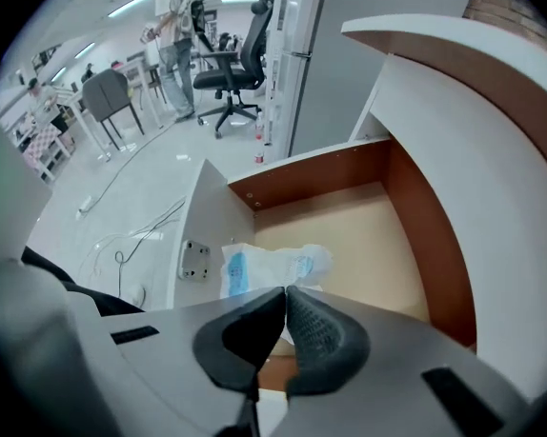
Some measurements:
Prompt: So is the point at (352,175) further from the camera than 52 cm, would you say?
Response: nope

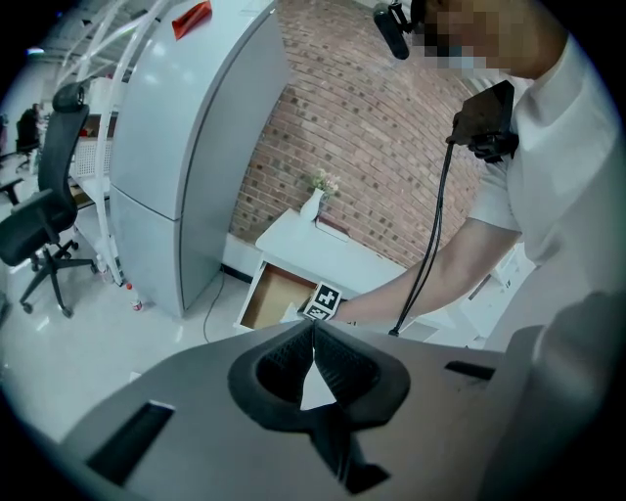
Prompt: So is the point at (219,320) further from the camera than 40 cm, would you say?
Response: yep

